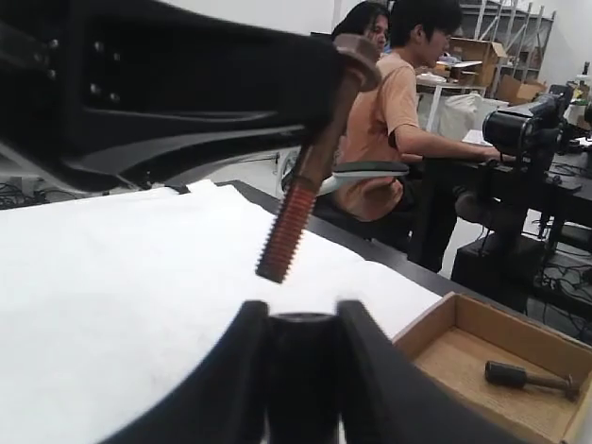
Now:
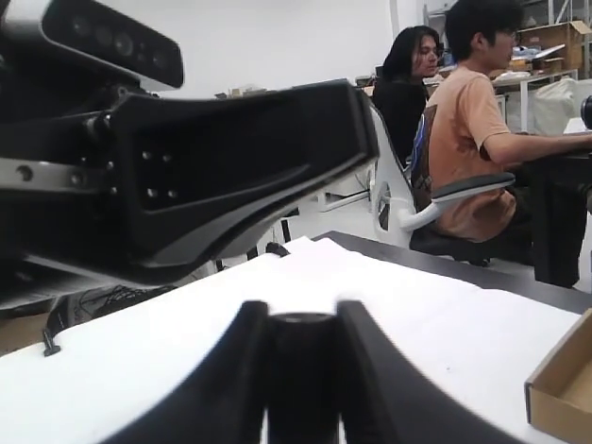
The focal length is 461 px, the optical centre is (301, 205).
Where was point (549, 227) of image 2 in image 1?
[429, 220]
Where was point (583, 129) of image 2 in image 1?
[480, 142]
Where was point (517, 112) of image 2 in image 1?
[426, 113]
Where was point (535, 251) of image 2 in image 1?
[412, 239]
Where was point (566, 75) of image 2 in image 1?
[475, 90]
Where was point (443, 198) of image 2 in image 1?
[343, 174]
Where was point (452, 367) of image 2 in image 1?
hidden
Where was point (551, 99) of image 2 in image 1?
[458, 109]
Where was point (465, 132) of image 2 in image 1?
[380, 116]
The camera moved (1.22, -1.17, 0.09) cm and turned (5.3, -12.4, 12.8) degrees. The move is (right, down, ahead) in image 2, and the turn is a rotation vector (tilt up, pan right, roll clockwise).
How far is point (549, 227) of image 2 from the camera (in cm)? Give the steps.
Match in image 1: (429, 220)
Lens distortion: small
Without the rotation = (429, 220) rotated by (-5.3, 12.4, -12.8) degrees = (551, 223)
Disparity in y = 223 - 227 = -4 px, too small to triangulate
Depth ≈ 139.7 cm
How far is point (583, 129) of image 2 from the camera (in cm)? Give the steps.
Match in image 1: (480, 142)
Lens distortion: small
Without the rotation = (480, 142) rotated by (-5.3, 12.4, -12.8) degrees = (587, 127)
Disparity in x = 587 - 583 = 4 px, too small to triangulate
Depth ≈ 146.1 cm
